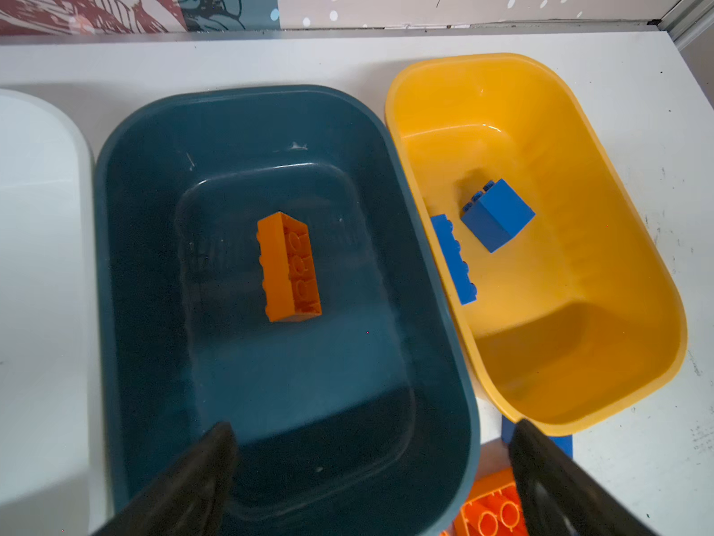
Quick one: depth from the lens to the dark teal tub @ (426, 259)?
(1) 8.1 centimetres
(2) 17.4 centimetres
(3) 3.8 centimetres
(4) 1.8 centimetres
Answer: (2) 17.4 centimetres
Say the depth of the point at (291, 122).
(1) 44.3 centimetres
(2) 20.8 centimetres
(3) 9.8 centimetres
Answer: (2) 20.8 centimetres
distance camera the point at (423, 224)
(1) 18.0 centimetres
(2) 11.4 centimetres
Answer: (1) 18.0 centimetres
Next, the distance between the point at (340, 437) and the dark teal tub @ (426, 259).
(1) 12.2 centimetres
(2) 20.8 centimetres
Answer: (1) 12.2 centimetres
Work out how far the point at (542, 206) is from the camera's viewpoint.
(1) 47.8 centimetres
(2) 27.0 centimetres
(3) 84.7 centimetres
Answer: (2) 27.0 centimetres
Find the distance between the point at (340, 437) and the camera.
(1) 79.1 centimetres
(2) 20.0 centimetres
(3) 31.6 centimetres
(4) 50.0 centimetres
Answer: (2) 20.0 centimetres
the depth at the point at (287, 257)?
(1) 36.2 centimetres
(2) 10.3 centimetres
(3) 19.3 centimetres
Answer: (3) 19.3 centimetres
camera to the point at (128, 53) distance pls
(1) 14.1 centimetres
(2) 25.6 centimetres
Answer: (2) 25.6 centimetres
